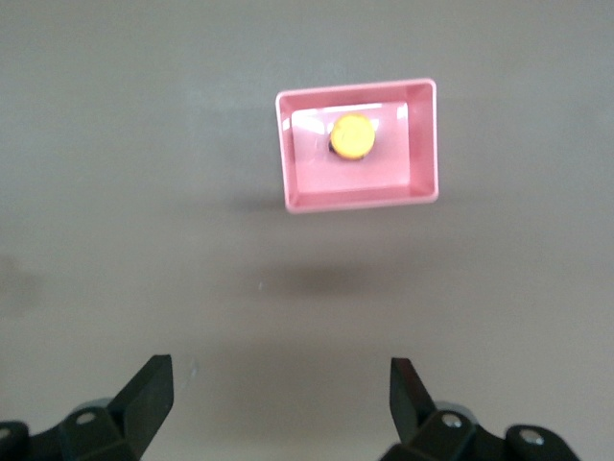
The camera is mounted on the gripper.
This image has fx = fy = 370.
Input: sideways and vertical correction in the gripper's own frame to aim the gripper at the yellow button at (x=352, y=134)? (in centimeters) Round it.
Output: 5 centimeters right; 13 centimeters up
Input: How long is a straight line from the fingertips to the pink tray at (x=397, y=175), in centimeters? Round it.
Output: ~30 centimeters
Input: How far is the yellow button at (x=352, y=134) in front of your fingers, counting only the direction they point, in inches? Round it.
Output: ~7 inches
